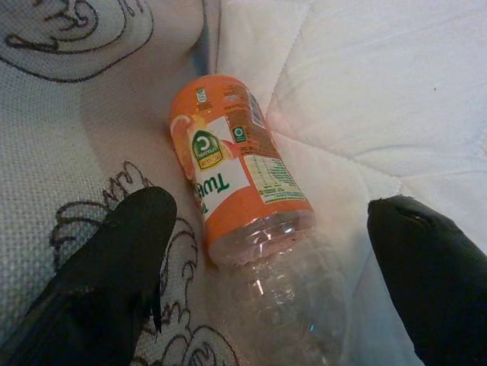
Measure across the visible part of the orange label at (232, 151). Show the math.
True size ≈ 4.3 cm
Edges: (183, 169), (270, 138)
Size in pixels = √((270 − 183)² + (169 − 138)²) = 92 px
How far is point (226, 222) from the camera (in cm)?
12.2
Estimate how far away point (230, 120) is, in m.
0.142
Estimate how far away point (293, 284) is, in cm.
12.7
